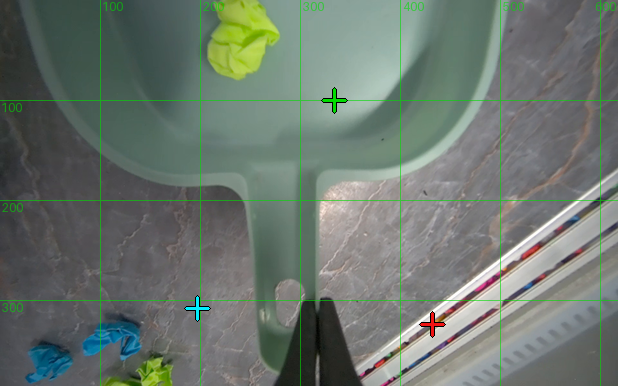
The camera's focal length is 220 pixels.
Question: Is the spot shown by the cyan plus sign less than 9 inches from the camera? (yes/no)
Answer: Yes.

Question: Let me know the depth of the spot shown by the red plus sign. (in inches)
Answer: 7.1

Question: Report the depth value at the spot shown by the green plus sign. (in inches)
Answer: 3.9

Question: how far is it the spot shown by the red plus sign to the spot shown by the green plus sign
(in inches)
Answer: 7.3

